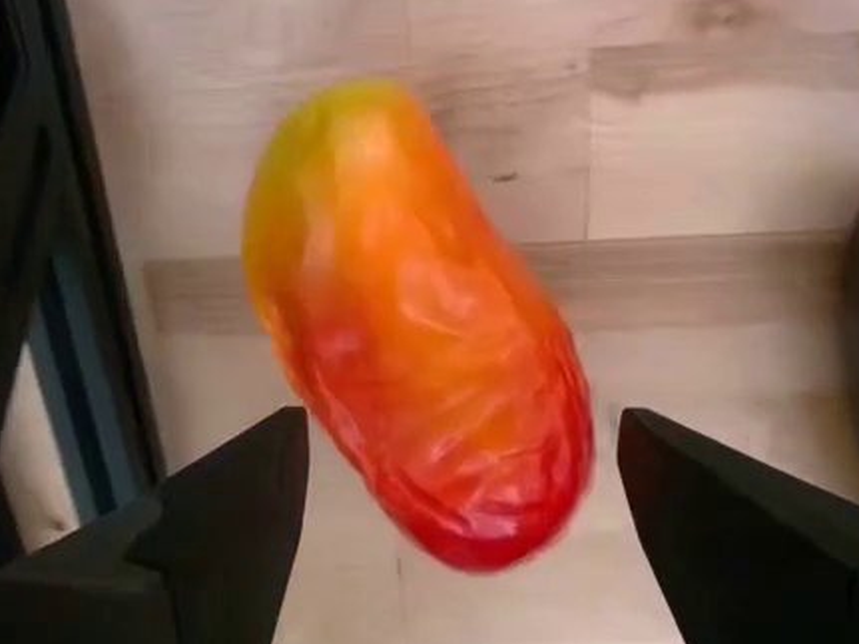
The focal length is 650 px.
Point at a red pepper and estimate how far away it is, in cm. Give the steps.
Pixel: (415, 351)
Opposite edges: (278, 128), (551, 539)
Apparent span = sqrt((551 - 278)^2 + (539 - 128)^2) = 493 px
True span ≈ 10.6 cm
Distance = focal length * true span / apparent span = 650 * 10.6 / 493 = 14.0 cm
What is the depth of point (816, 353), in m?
0.192
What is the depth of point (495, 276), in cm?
13.6
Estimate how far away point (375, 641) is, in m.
0.249
